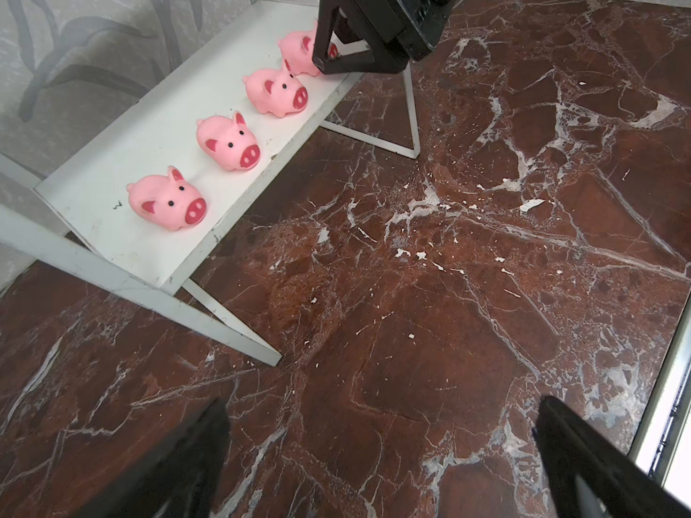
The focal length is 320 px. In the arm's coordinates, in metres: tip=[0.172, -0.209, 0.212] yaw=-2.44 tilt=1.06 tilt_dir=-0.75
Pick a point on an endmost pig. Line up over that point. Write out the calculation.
Endmost pig: at (296, 46)
Going straight down, the gripper lands at: (430, 442)
Error right in the image ≈ -0.070 m
Error up in the image ≈ 0.246 m
Image right, in the arm's axes = (cos(yaw), sin(yaw)) = (cos(-2.44), sin(-2.44)) = (-0.764, -0.645)
Image up, in the arm's axes = (-sin(yaw), cos(yaw)) = (0.645, -0.764)
Move = error right * image right + error up * image up = -0.070 * (-0.764, -0.645) + 0.246 * (0.645, -0.764) = (0.212, -0.143) m
Goal = tip + move = (0.172, -0.209) + (0.212, -0.143) = (0.384, -0.352) m
Length of the move = sqrt(0.212^2 + (-0.143)^2) = 0.256 m
Lined up to begin with (within 0.02 m)? 0.256 >= 0.02, so no
